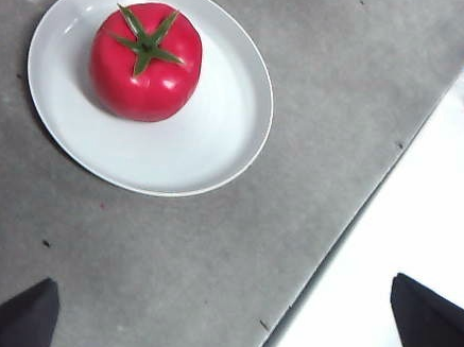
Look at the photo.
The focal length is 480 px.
what depth is the tomato at
Approximately 32.8 cm.
what depth is the white plate at
Approximately 37.1 cm.
Let's figure out how wide the tomato is.
Approximately 7.6 cm.
